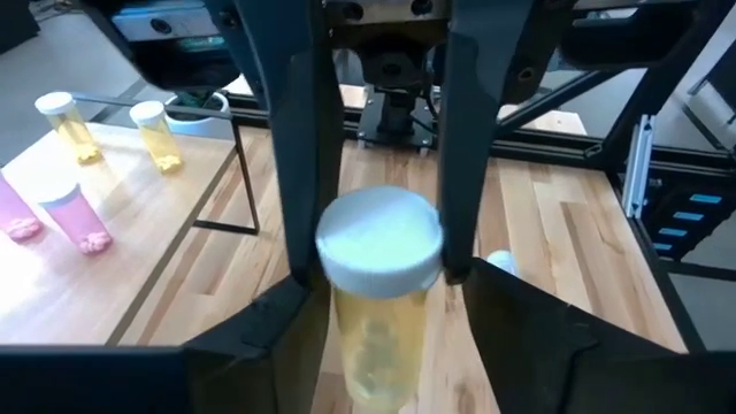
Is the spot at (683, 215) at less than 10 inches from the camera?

No

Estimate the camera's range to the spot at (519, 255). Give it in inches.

Roughly 19.5 inches

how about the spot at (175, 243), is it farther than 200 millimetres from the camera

Yes

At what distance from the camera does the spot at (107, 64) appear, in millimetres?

Roughly 2508 millimetres

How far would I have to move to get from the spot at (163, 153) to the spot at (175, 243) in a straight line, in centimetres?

Roughly 10.1 centimetres

